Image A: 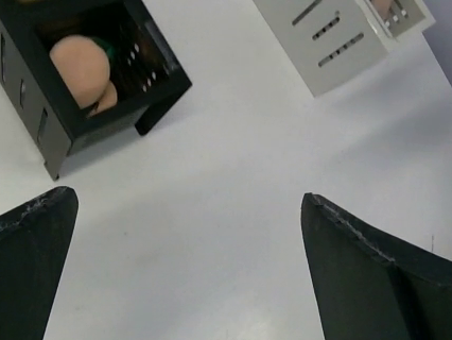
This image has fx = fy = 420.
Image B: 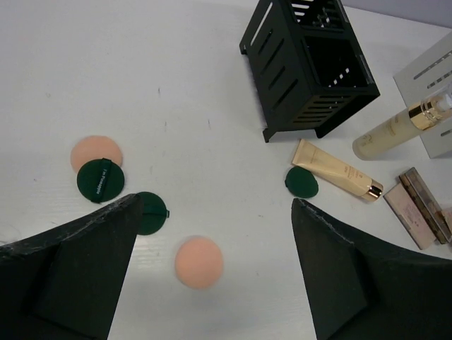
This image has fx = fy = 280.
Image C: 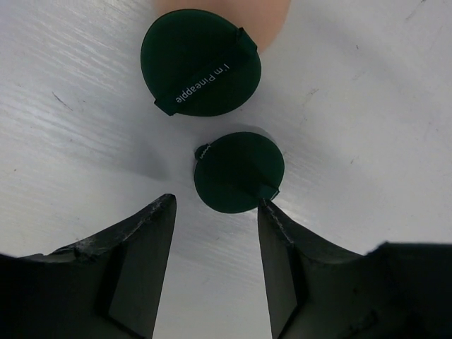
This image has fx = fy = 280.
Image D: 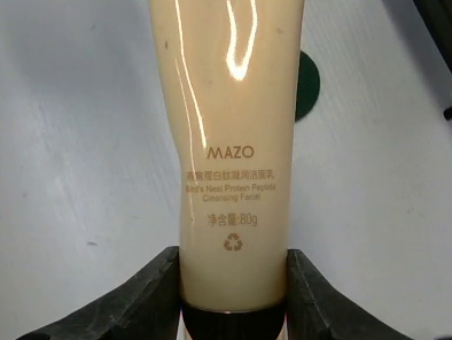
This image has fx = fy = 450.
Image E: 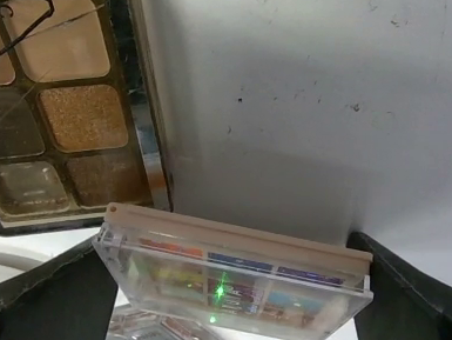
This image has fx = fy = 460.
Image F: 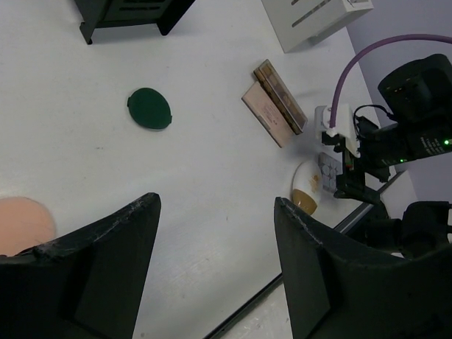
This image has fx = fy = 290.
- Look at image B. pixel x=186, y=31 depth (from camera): 46.0 centimeters.
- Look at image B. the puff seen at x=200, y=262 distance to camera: 34.0 centimeters.
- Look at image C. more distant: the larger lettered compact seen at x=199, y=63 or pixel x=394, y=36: Pixel x=394, y=36.
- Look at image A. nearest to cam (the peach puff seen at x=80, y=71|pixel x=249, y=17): The peach puff seen at x=80, y=71.
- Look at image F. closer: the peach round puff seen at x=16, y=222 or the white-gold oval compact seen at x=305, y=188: The peach round puff.
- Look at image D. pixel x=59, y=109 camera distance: 32.1 centimeters.
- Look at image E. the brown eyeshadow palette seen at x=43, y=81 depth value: 10.1 centimeters.
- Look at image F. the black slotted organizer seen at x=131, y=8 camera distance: 30.2 centimeters.
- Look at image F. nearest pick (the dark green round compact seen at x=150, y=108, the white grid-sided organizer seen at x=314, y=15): The dark green round compact.
